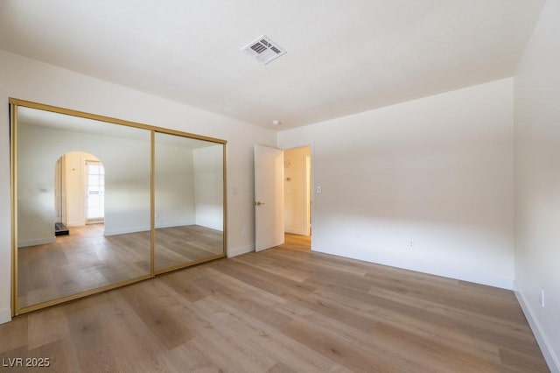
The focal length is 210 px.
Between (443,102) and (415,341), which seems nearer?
(415,341)

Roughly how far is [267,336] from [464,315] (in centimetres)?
192

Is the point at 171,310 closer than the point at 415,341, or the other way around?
the point at 415,341

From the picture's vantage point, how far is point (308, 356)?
5.08 ft

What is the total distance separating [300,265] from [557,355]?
2549 mm

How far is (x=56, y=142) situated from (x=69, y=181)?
1.60 feet

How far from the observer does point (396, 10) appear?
1.52 meters

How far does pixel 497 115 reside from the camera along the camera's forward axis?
8.47ft

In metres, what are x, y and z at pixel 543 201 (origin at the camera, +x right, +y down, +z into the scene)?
(1.99, 0.12, 1.58)

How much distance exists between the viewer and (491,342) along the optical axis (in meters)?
1.68

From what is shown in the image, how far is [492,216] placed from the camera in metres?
2.61

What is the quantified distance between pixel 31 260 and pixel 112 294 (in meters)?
0.88

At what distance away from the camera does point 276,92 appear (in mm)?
2859

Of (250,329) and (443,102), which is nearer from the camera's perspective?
(250,329)

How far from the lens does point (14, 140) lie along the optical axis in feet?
6.71

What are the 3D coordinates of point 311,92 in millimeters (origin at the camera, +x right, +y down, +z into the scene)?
(433, -1276, 2848)

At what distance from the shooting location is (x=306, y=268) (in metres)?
3.32

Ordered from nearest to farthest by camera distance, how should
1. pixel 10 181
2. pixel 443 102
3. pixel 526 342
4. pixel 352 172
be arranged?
pixel 526 342 < pixel 10 181 < pixel 443 102 < pixel 352 172

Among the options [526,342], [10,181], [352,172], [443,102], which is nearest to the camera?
[526,342]

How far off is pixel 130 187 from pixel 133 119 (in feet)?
3.44

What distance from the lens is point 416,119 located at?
123 inches

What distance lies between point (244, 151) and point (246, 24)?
105 inches

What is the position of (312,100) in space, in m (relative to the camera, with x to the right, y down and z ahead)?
(0.48, -1.27, 3.10)
